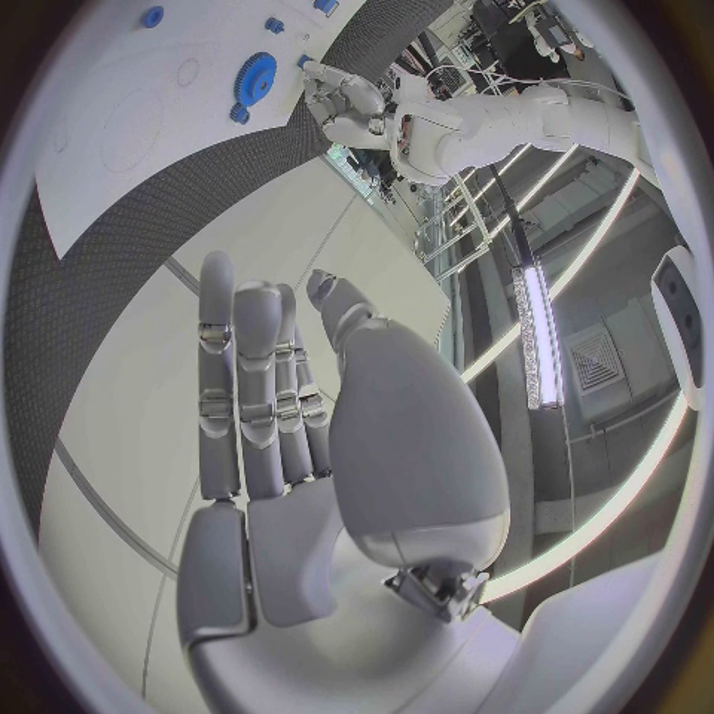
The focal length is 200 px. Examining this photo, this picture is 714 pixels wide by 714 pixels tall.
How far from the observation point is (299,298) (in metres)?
0.995

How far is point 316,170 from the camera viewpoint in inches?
40.65

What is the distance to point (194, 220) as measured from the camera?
230 mm

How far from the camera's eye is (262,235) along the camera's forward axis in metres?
0.949

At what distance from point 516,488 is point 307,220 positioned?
217.2 cm

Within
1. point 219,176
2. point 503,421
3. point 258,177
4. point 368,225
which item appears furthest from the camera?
point 503,421

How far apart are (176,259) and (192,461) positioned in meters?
0.833

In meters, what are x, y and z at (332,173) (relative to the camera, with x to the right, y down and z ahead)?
(-0.113, -0.933, 1.069)

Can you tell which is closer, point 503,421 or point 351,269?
point 351,269

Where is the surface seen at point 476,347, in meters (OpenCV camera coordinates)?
(1.491, -0.088, 2.091)

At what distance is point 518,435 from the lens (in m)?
1.344

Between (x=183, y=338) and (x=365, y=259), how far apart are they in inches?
41.63

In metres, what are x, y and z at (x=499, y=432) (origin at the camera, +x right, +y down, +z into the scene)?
(1.379, 0.561, 1.510)

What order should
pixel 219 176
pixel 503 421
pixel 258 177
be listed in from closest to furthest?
pixel 219 176
pixel 258 177
pixel 503 421

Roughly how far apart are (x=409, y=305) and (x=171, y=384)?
1.421 metres

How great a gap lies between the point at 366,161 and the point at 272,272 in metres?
1.238

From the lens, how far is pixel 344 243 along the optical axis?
3.662ft

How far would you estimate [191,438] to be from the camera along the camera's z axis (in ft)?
2.504

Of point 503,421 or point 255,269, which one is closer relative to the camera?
point 255,269

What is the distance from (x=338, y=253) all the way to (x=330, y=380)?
587 millimetres

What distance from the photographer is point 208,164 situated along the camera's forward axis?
0.185m

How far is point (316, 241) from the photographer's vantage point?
1.057 m
